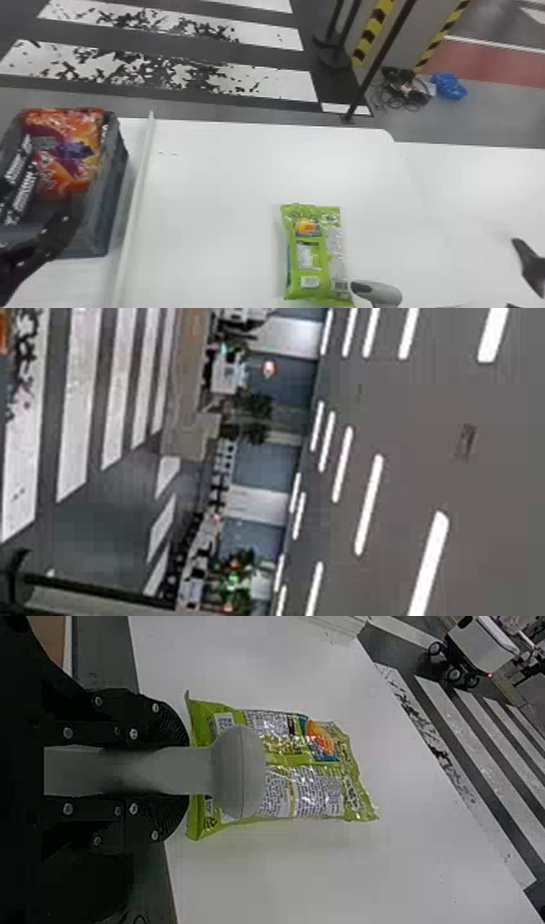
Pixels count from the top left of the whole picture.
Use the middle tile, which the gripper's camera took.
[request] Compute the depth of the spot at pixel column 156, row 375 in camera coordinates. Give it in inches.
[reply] 224.2
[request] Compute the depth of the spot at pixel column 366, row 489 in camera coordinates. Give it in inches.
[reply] 280.1
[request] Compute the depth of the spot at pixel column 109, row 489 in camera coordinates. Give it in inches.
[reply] 175.4
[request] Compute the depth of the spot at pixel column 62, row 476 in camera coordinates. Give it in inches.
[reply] 127.1
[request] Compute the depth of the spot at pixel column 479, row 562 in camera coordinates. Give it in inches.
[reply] 143.8
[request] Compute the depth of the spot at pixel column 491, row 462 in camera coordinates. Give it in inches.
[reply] 148.2
